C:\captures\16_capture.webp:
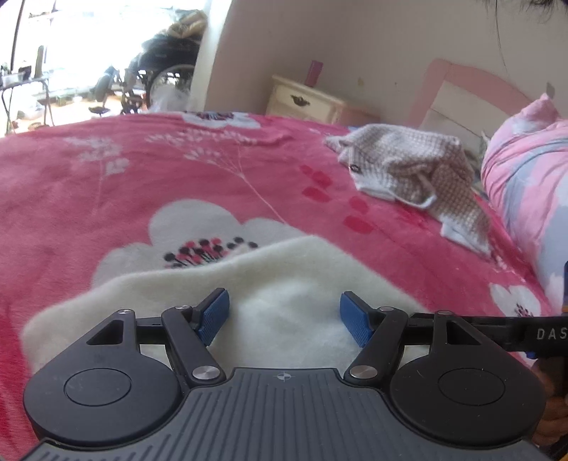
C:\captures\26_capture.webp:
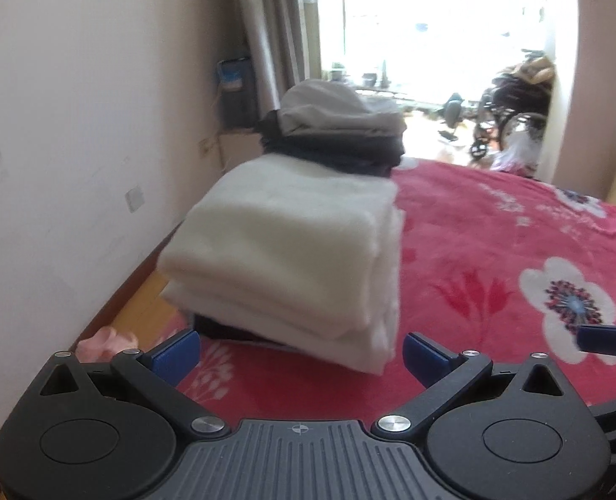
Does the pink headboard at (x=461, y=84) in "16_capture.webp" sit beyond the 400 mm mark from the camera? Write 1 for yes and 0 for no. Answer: 1
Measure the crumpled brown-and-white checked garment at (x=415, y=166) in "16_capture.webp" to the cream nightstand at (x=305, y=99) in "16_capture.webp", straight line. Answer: 978 mm.
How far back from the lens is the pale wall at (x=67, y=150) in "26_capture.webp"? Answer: 751 mm.
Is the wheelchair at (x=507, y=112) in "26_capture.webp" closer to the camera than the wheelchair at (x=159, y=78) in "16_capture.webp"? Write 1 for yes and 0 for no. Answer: 0
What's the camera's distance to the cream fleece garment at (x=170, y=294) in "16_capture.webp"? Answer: 133 mm.
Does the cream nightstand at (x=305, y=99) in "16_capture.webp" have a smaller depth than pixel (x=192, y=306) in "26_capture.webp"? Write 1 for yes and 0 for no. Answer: 0
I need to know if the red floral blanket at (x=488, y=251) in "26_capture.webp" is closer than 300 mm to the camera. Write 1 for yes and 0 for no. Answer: 0
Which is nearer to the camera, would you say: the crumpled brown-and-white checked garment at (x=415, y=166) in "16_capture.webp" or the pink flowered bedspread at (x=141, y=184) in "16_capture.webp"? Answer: The pink flowered bedspread.
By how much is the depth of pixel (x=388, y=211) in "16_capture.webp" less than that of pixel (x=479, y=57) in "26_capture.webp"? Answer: 1904 mm.
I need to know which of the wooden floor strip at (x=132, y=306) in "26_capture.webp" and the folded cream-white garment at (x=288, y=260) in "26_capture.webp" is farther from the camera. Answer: The wooden floor strip.
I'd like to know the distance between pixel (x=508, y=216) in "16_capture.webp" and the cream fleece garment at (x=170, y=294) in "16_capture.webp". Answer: 926 mm.
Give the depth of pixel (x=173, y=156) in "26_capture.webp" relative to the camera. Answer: 1264 mm.
